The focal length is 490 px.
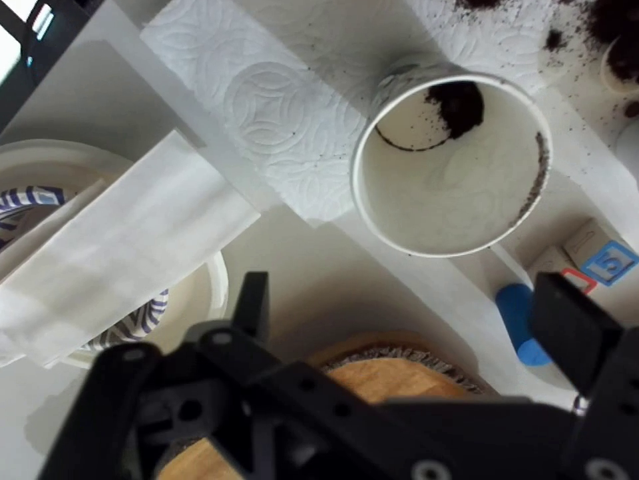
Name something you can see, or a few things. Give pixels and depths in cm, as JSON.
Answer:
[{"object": "white embossed paper towel", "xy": [270, 113], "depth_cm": 31.9}, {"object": "small blue cylinder", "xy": [517, 319], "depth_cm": 36.0}]

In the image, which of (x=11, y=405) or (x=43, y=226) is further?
(x=11, y=405)

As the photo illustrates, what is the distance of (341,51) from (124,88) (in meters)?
0.144

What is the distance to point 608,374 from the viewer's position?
0.313 ft

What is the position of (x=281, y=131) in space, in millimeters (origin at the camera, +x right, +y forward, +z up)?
(-25, 324, 72)

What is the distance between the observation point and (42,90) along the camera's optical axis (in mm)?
321

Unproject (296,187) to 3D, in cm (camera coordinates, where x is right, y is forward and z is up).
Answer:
(-1.6, 34.6, 3.7)

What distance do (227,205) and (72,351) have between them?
7.68 inches

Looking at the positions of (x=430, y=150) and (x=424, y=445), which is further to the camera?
(x=430, y=150)

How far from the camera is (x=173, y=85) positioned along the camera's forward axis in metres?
0.315

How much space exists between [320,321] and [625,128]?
0.261 m

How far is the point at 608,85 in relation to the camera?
0.978 ft

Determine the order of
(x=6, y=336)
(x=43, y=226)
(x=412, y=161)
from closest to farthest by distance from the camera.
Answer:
(x=412, y=161) < (x=43, y=226) < (x=6, y=336)

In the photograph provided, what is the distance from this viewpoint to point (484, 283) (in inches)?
15.39

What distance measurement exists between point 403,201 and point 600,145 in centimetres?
15.3

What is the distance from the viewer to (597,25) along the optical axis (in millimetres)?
287

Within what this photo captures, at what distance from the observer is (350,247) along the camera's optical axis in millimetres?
377

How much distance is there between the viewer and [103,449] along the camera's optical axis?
8.1 cm
